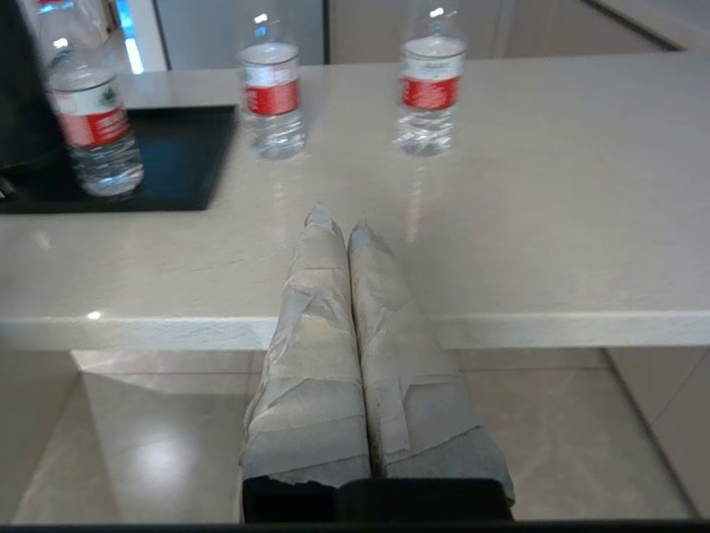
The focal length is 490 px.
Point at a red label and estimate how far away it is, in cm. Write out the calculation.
Position in the image: (427, 95)
Edges: (402, 94), (458, 93)
Size in the image = sqrt((458 - 402)^2 + (94 - 93)^2) = 56 px
Actual size ≈ 6.0 cm
Distance = focal length * actual size / size in the image = 490 * 6.0 / 56 = 52.5 cm
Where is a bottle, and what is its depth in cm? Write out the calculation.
Position in the image: (78, 65)
Edges: (53, 106), (117, 87)
Size in the image = sqrt((117 - 53)^2 + (106 - 87)^2) = 67 px
Actual size ≈ 6.3 cm
Distance = focal length * actual size / size in the image = 490 * 6.3 / 67 = 46.1 cm
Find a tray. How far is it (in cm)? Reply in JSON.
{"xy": [182, 133], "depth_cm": 64.7}
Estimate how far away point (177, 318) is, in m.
0.396
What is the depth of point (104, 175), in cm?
51.7
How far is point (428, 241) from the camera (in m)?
0.458
